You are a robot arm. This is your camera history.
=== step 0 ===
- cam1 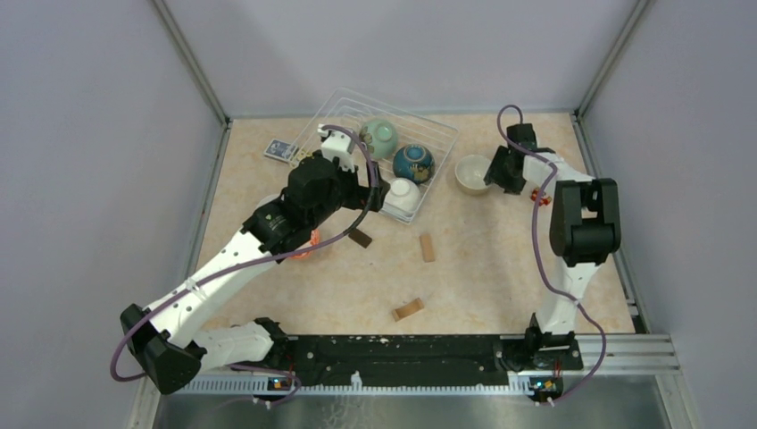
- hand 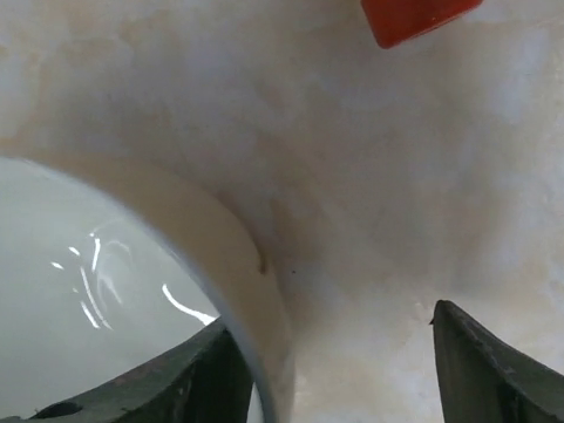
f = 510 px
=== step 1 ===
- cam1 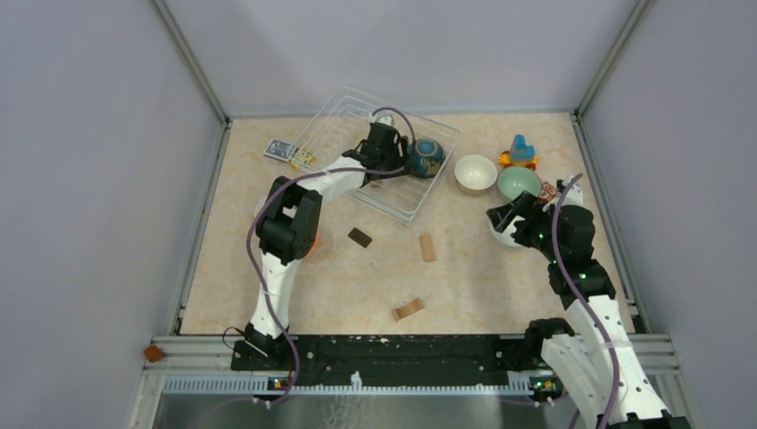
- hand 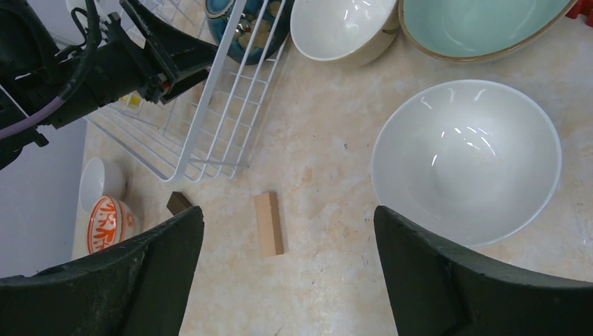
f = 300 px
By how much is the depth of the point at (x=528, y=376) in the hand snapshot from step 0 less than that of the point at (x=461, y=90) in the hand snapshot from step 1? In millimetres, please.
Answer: 137 mm
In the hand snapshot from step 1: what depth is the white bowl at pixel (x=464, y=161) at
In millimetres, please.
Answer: around 263 mm
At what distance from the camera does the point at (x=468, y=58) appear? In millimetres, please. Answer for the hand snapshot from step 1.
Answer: around 217 mm
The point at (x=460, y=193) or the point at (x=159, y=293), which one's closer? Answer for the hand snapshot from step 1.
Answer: the point at (x=159, y=293)
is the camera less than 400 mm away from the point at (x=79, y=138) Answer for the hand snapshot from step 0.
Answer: yes
